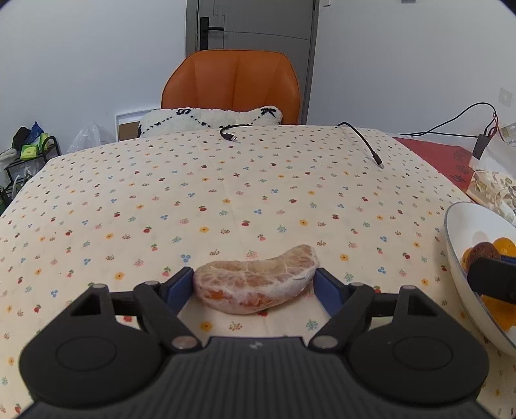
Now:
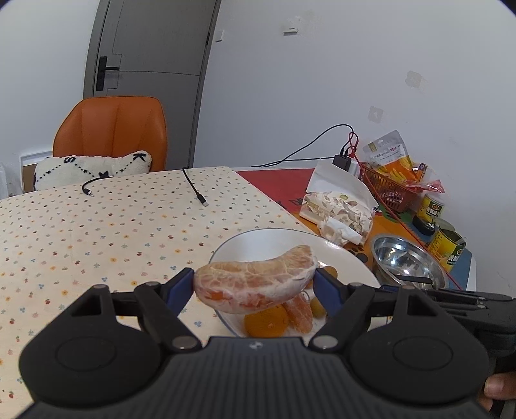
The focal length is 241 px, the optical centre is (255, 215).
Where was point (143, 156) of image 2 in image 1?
[273, 112]
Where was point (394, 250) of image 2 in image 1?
out of view
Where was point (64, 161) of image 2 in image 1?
[177, 113]
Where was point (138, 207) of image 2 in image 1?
[306, 159]
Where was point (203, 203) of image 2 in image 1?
[379, 164]
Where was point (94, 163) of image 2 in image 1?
[214, 116]
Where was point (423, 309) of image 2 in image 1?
on the gripper
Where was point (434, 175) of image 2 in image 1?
out of view
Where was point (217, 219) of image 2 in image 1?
[402, 184]
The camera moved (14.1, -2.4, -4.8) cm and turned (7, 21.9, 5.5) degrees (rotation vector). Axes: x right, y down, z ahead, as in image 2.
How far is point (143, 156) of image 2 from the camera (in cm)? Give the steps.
In image 1: (273, 112)
Lens distortion: too large to triangulate
Estimated depth: about 74.2 cm
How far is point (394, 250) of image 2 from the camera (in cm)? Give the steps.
In image 1: out of view, so can't triangulate
Estimated depth: about 34.8 cm
